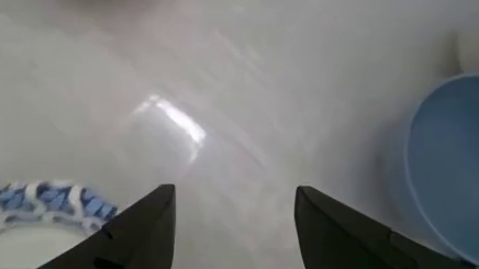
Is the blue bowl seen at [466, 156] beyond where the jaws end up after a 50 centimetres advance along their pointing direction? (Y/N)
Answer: N
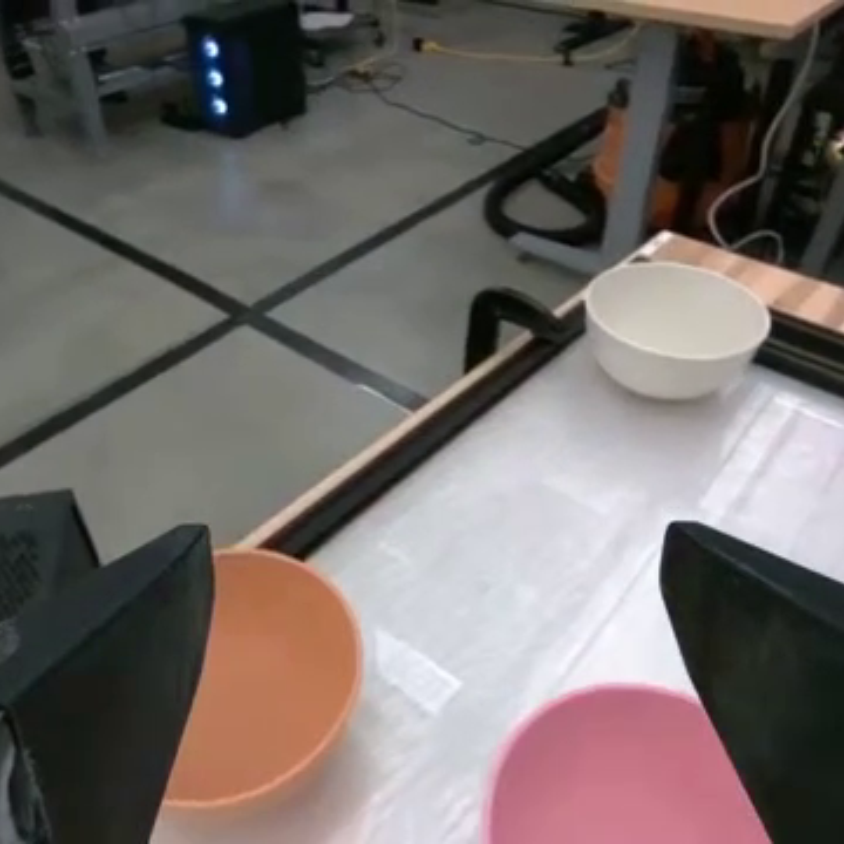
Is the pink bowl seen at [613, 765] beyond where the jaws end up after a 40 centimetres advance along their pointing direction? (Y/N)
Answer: N
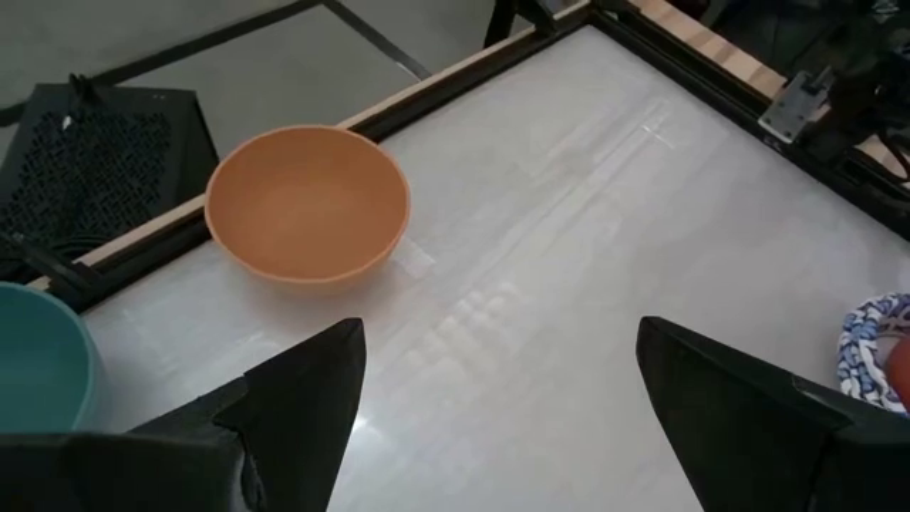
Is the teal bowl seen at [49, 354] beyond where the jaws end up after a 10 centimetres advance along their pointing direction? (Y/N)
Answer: Y
